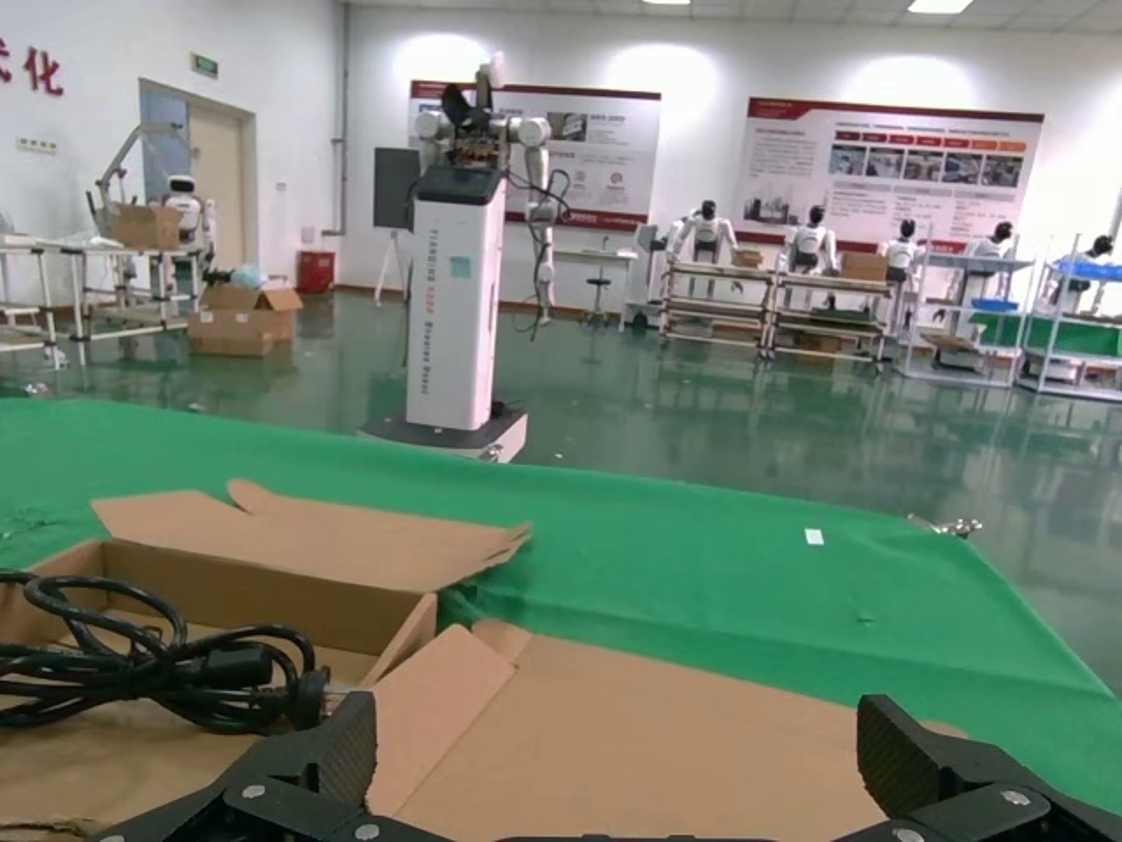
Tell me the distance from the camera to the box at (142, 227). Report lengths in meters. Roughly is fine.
About 4.8 metres
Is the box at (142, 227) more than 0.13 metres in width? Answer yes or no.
Yes
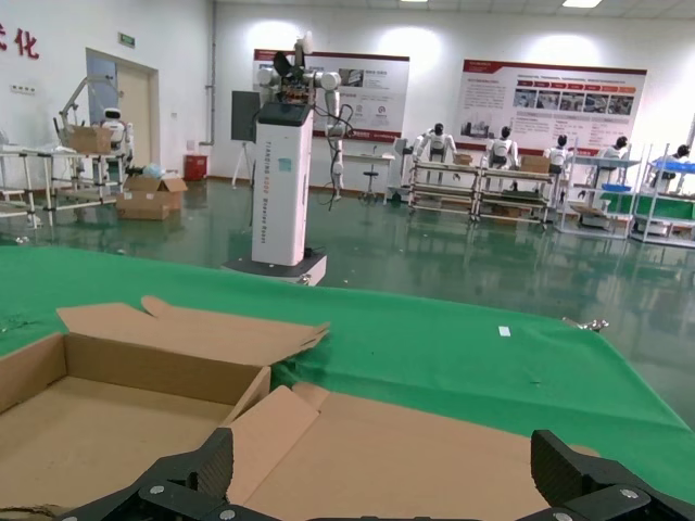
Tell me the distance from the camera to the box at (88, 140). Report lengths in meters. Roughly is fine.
About 4.8 metres
